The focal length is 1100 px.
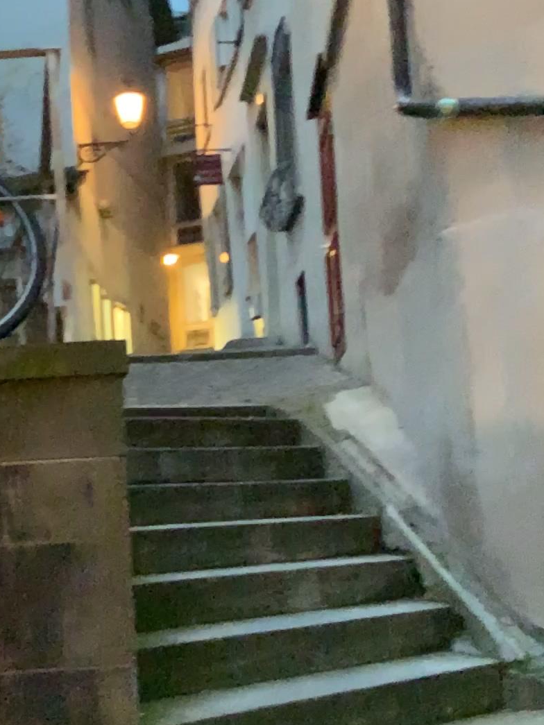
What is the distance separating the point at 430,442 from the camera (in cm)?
492

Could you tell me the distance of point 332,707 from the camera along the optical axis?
11.7 feet

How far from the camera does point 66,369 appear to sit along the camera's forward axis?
10.2 ft

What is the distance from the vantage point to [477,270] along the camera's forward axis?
4548 millimetres

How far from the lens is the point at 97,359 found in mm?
3146

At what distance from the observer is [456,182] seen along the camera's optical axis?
4.69 meters

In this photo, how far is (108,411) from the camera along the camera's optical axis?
3135 mm

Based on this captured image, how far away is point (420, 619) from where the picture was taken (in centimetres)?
417

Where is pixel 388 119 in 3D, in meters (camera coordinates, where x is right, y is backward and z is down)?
(0.52, -5.02, -1.08)

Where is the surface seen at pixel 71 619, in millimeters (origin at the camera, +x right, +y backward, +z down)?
(-565, -3032, 724)

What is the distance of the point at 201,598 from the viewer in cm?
401

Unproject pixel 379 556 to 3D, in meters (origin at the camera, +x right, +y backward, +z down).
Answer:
(0.46, -4.63, 0.83)
